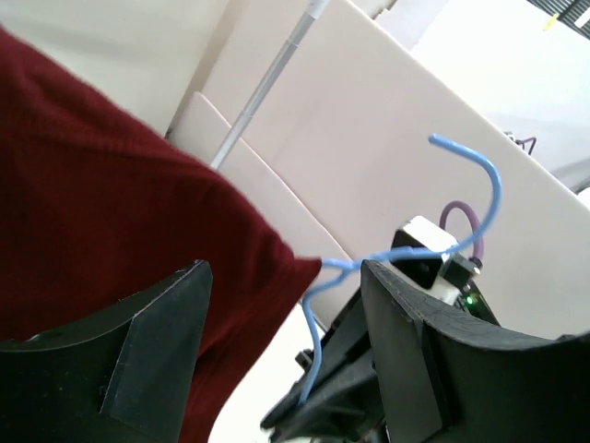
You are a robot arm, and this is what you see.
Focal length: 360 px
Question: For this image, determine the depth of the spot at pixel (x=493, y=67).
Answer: 166.1 centimeters

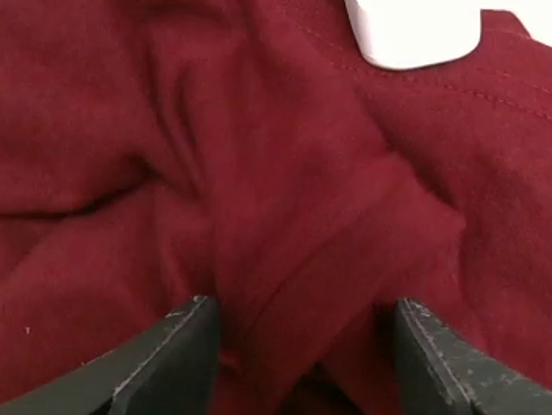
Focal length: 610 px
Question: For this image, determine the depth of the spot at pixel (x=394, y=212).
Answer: 13.4 centimeters

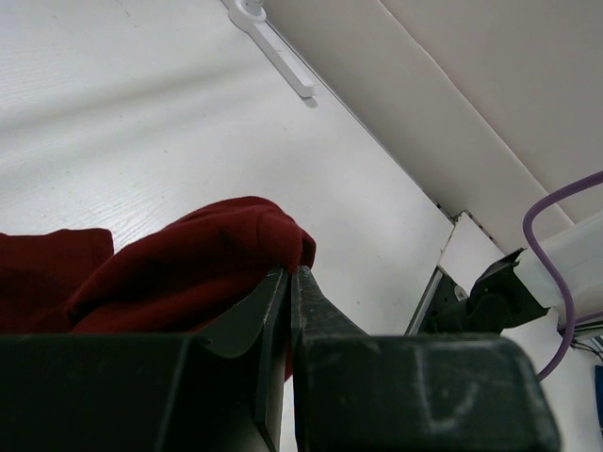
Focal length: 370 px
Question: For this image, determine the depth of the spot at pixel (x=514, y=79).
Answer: 57.4 centimeters

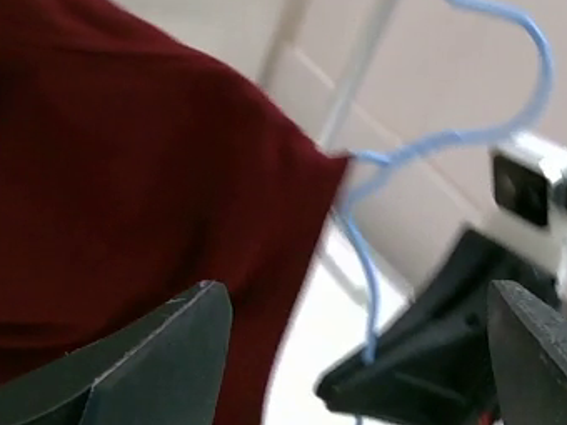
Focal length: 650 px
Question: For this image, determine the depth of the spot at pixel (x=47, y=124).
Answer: 25.9 centimeters

